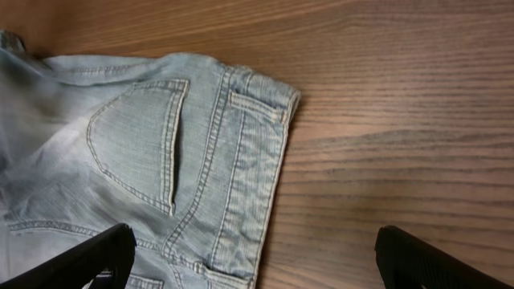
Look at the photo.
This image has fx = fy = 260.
Input: Splitting the image down the middle and listing items per half, on which half's list, left or right, does the back pocket appear?
a: right b: left
Output: b
Input: Is the claim 'the back pocket is not on the right side of the photo' correct?
a: yes b: no
Output: a
